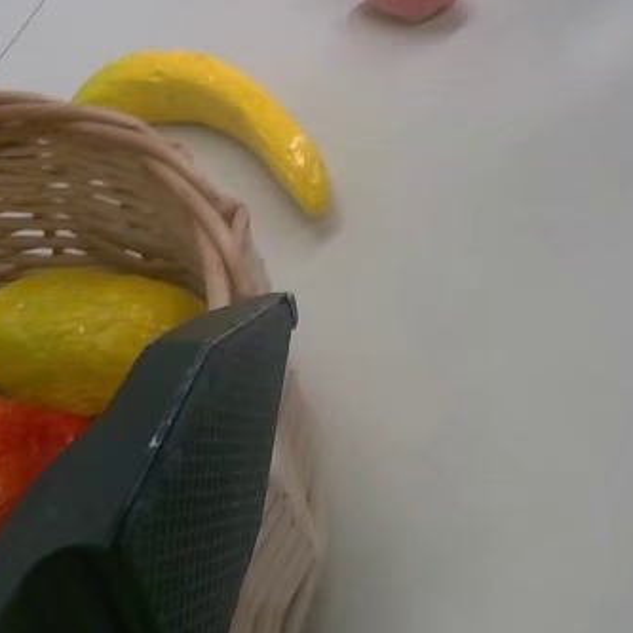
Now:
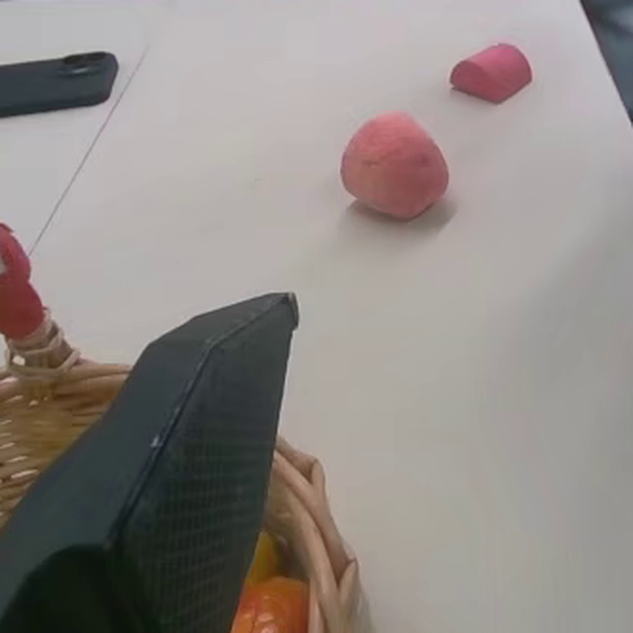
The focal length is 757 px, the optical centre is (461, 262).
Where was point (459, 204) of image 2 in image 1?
[474, 11]
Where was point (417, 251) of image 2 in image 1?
[424, 55]
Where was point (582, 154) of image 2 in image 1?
out of view
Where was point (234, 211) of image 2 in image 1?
[231, 9]
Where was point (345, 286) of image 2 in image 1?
[340, 86]
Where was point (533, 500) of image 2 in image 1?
[520, 310]
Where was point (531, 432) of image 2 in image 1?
[527, 242]
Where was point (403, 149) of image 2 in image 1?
out of view
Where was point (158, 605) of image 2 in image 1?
on the gripper
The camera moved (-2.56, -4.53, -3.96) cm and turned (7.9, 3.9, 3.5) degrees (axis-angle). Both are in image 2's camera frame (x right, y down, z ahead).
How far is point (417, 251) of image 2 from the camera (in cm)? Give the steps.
In image 1: (424, 55)
Lens distortion: small
With the camera's turn undone = (424, 55) rotated by (-7.9, -3.9, -3.5) degrees = (365, 167)
Shift in y = 167 - 251 = -84 px
Pixels from centre = 167 - 262 = -95 px
Depth = (focal length · move down - pixels from centre · move ahead) / shift = (757 · (-4.53) - (-95) · (-3.96)) / (-84) = (-3429.21 - 376.2) / (-84) = -3805.41 / (-84) = 45.3 cm
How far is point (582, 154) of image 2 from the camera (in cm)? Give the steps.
In image 1: out of view, so can't triangulate
Depth by eye ≈ 51.9 cm
